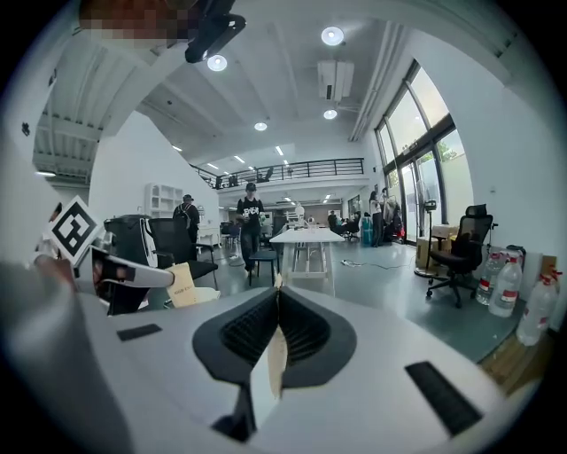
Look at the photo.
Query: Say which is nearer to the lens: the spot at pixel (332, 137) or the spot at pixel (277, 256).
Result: spot at pixel (277, 256)
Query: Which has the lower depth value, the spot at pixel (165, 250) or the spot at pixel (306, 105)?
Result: spot at pixel (165, 250)
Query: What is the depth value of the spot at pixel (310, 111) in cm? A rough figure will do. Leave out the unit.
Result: 446
